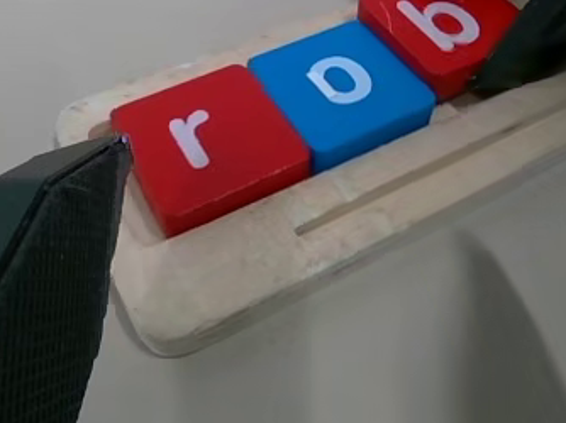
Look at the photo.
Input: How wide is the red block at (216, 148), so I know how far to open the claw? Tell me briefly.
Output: The red block at (216, 148): about 31 mm.
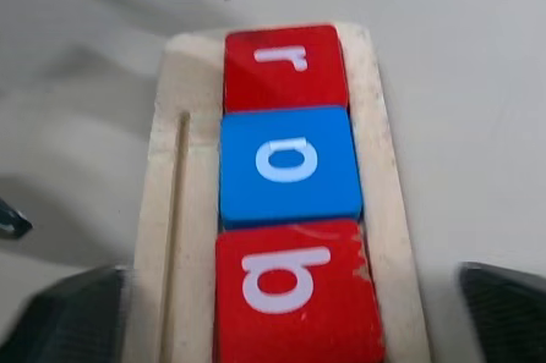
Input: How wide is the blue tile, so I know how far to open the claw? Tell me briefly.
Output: The blue tile: about 31 mm.
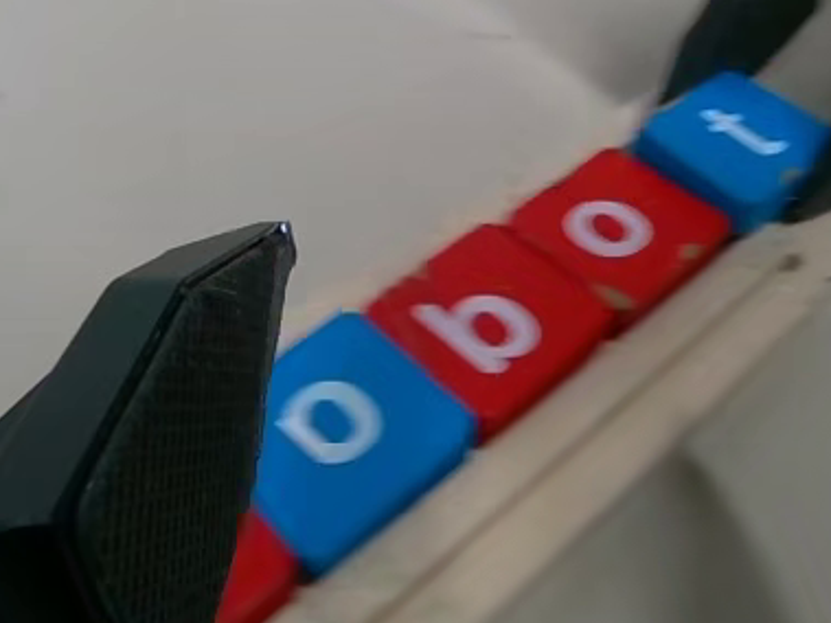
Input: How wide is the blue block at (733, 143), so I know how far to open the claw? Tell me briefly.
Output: The blue block at (733, 143): about 30 mm.
